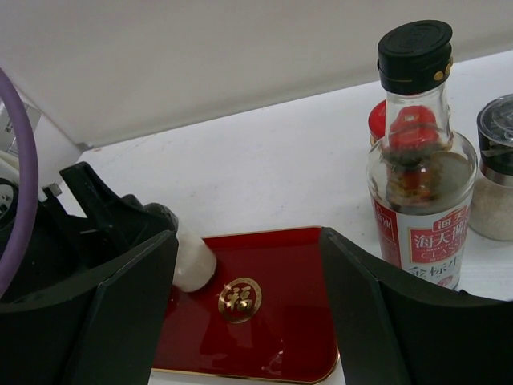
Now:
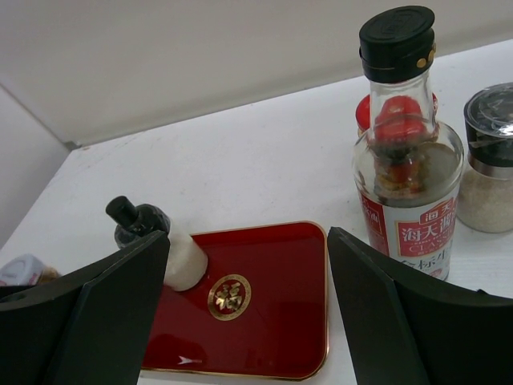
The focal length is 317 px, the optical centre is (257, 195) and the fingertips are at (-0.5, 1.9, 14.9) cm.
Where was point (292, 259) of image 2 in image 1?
[302, 263]
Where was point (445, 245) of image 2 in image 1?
[456, 253]
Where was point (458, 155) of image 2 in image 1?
[471, 164]
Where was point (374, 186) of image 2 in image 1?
[386, 193]
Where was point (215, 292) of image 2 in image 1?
[225, 295]
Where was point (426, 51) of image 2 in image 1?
[444, 65]
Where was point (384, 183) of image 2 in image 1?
[396, 189]
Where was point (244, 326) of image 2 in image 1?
[254, 329]
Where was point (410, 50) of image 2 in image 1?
[428, 63]
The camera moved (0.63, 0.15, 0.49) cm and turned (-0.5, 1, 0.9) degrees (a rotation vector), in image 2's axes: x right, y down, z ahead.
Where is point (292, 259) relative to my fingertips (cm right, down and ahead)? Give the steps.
Same point in image 1: (302, 263)
Lens distortion: small
Without the rotation = (302, 263) rotated by (0.5, -1, -0.9) degrees = (297, 259)
Parallax in x = 297 - 292 = 5 px, too small to triangulate
Estimated depth: about 36.8 cm
Right of the camera = (x - centre x) * depth / focal length = (292 - 257) * 36.8 / 317 = 4.1 cm
Down from the camera = (y - centre y) * depth / focal length = (259 - 195) * 36.8 / 317 = 7.4 cm
From the fingertips = (right, down, depth) - fingertips = (4.1, 7.4, 36.8) - (-0.5, 1.9, 14.9) = (4.6, 5.5, 21.9) cm
Between the fingers? no
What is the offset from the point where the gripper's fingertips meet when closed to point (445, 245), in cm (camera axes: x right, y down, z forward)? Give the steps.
Same point in image 1: (456, 253)
Lens distortion: small
Without the rotation = (456, 253) rotated by (0.5, -1, -0.9) degrees = (449, 246)
Parallax in x = 449 - 445 = 4 px, too small to triangulate
Estimated depth: about 23.0 cm
Right of the camera: about 13.8 cm
Down from the camera: about 3.7 cm
From the fingertips = (right, down, depth) - fingertips = (13.8, 3.7, 23.0) - (-0.5, 1.9, 14.9) = (14.3, 1.8, 8.1) cm
Between the fingers? no
